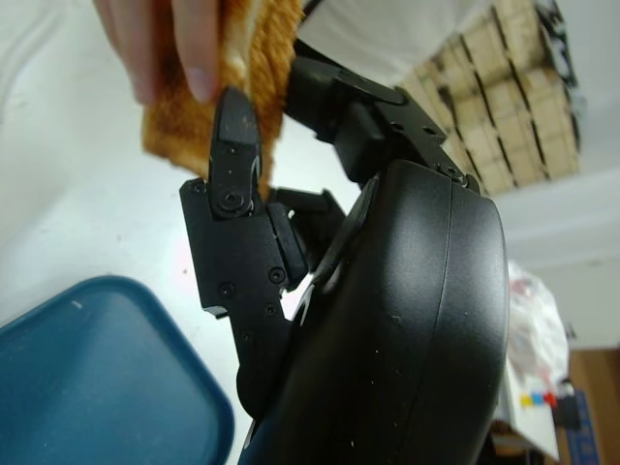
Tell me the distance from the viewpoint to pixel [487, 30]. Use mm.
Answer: About 1961 millimeters
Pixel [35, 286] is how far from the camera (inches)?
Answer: About 6.9 inches
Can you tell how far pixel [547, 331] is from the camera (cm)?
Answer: About 129.3 centimeters
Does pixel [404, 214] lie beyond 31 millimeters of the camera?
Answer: Yes
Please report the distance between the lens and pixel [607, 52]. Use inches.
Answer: About 82.9 inches
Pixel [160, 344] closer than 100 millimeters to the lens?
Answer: No
